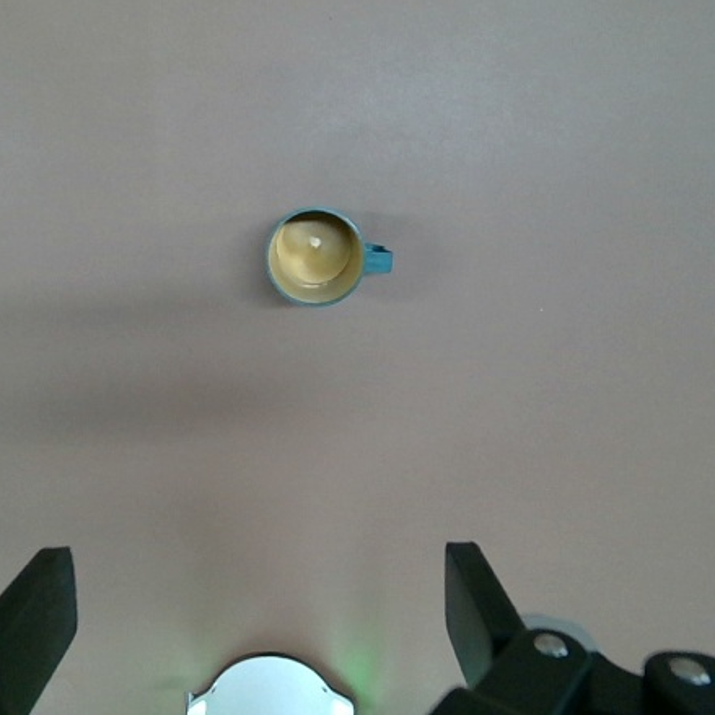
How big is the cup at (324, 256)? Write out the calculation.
Actual size ≈ 9.1 cm
Edges: (296, 210), (348, 295)
Size in pixels = √((348 - 296)² + (295 - 210)²) = 100 px
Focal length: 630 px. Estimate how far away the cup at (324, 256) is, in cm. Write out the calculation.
Depth = focal length × actual size / size in pixels = 630 × 9.1 / 100 = 57.3 cm
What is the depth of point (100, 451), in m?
0.66
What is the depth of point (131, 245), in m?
0.61
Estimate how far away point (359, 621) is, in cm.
69.7
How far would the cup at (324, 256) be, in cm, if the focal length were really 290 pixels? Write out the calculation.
Depth = focal length × actual size / size in pixels = 290 × 9.1 / 100 = 26.4 cm
